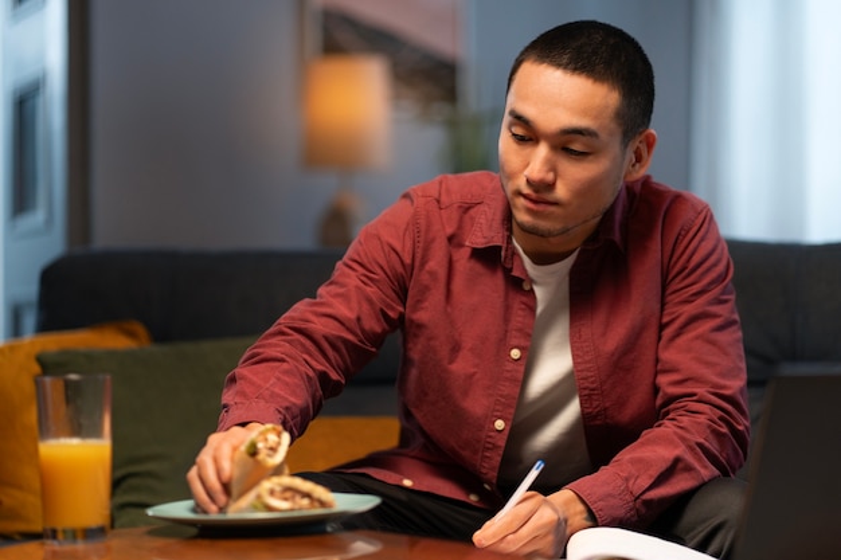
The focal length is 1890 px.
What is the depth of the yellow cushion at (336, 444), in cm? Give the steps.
Opposite edges: (290, 448), (398, 441)
Physical size ≈ 14.3 cm
Apparent size = √((398 − 290)² + (448 − 441)²) = 108 px
Depth = focal length × physical size / apparent size = 1890 × 14.3 / 108 = 250.2 cm
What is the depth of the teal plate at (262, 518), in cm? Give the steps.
Opposite edges: (146, 514), (379, 503)
Physical size ≈ 19.8 cm
Apparent size = √((379 − 146)² + (514 − 503)²) = 233 px
Depth = focal length × physical size / apparent size = 1890 × 19.8 / 233 = 160.6 cm
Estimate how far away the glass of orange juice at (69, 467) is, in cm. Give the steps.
Opposite edges: (74, 374), (73, 541)
Physical size ≈ 14.3 cm
Apparent size = √((74 − 73)² + (541 − 374)²) = 167 px
Depth = focal length × physical size / apparent size = 1890 × 14.3 / 167 = 161.8 cm
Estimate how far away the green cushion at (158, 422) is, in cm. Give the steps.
Opposite edges: (37, 355), (242, 355)
Physical size ≈ 26.3 cm
Apparent size = 242 − 37 = 205 px
Depth = focal length × physical size / apparent size = 1890 × 26.3 / 205 = 242.5 cm
